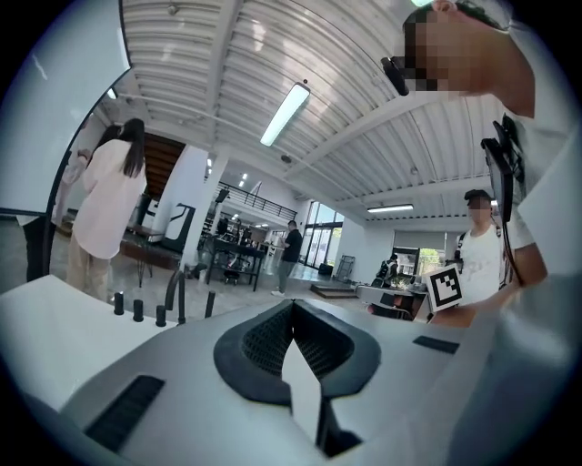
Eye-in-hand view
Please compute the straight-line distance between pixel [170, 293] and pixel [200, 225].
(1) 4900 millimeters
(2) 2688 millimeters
2
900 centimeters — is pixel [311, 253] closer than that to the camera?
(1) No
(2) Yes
2
